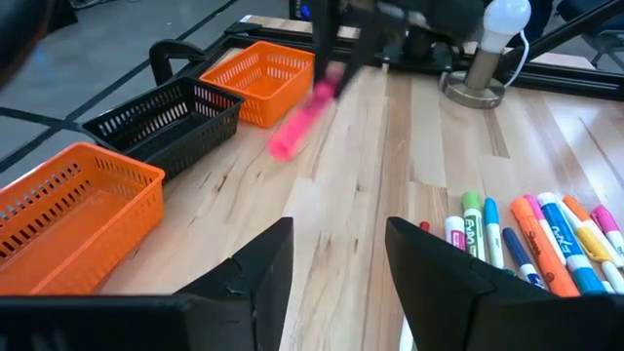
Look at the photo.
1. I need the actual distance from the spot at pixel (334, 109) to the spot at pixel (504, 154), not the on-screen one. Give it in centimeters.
24.5 cm.
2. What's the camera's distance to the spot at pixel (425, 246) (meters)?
0.082 m.
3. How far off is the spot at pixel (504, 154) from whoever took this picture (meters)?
0.423 m.
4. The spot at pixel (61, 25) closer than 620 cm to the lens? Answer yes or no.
Yes.
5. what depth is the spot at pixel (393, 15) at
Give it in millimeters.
236 mm.
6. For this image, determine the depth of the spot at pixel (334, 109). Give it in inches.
19.1 in.
